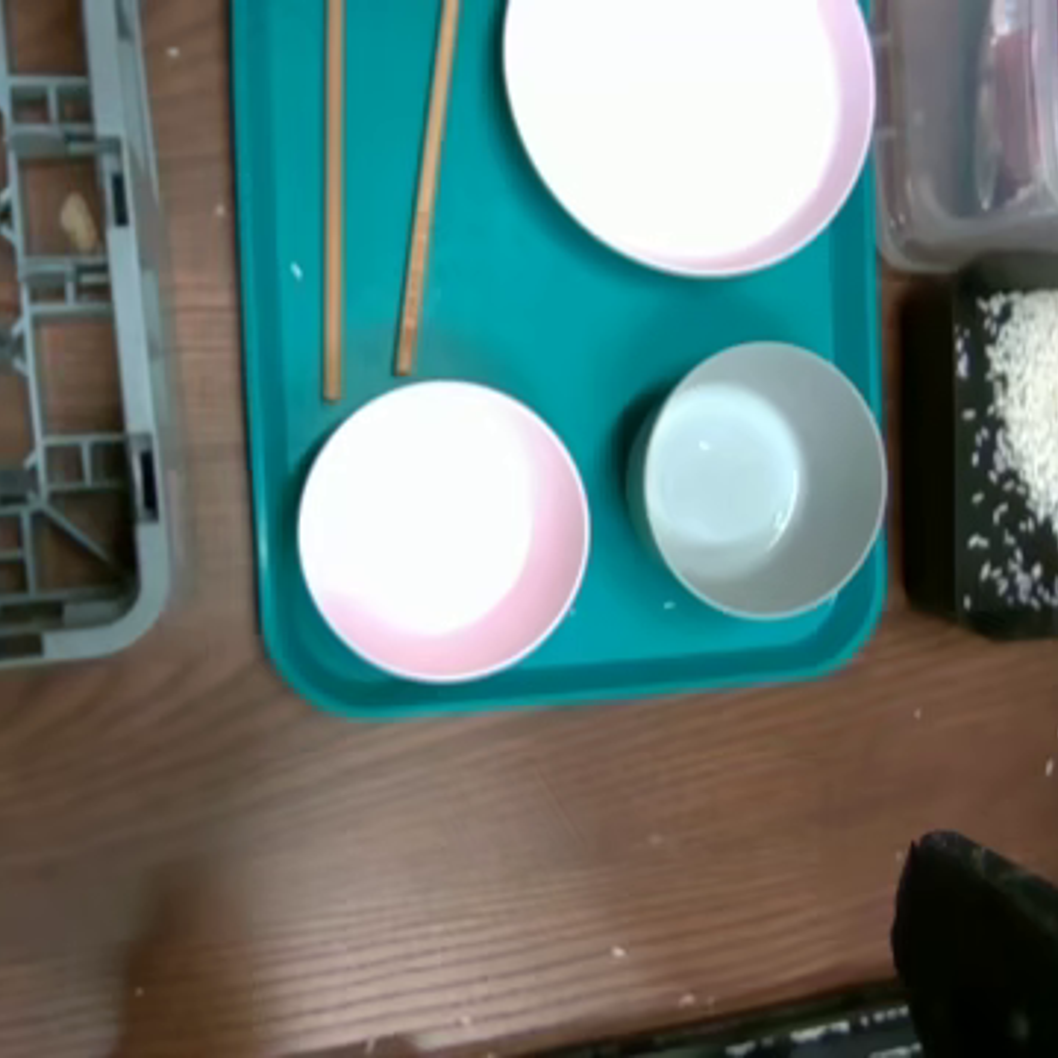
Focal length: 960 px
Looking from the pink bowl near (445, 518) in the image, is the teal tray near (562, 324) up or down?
up
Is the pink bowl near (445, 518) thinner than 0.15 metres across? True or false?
true
